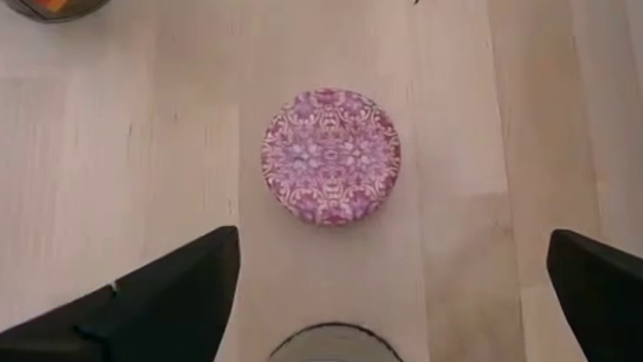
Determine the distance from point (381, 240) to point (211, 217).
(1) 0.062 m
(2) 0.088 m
(2)
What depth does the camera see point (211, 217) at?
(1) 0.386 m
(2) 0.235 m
(2)
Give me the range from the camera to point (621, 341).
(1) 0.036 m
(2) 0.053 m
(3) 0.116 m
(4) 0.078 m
(4)
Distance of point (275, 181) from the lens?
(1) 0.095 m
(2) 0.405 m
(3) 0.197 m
(3)
